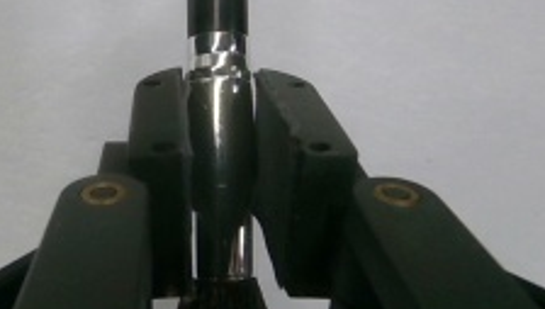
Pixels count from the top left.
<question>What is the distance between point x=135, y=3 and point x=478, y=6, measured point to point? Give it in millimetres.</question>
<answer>124 mm</answer>
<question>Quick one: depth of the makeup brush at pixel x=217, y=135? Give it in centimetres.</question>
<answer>9.6 cm</answer>
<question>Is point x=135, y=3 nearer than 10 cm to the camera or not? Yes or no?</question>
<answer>No</answer>
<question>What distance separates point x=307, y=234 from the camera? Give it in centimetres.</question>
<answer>8.6 cm</answer>
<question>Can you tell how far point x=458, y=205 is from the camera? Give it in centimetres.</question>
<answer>18.2 cm</answer>
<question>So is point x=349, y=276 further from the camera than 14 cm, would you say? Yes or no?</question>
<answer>No</answer>
